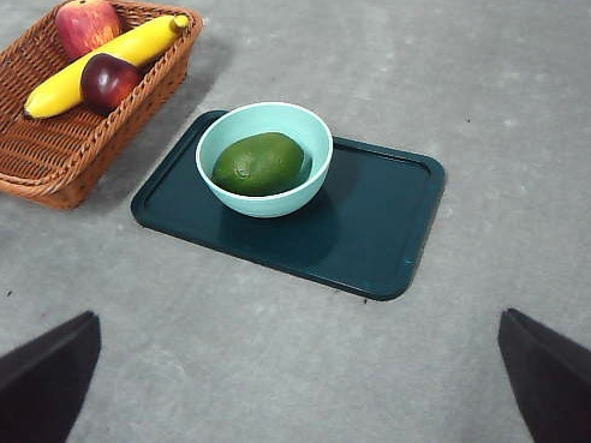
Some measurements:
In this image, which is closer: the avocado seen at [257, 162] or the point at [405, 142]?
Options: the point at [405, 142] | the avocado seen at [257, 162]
the avocado seen at [257, 162]
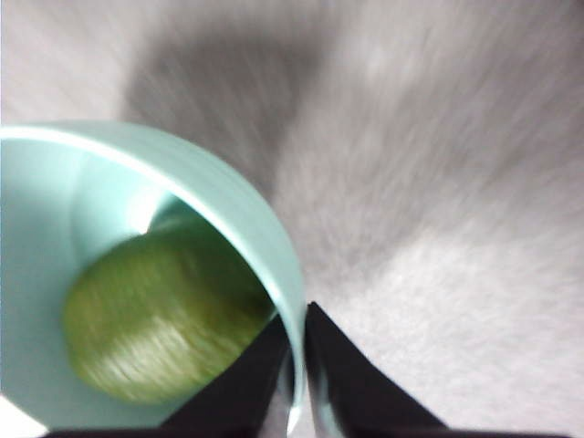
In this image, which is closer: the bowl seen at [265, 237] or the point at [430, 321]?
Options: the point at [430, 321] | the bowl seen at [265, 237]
the bowl seen at [265, 237]
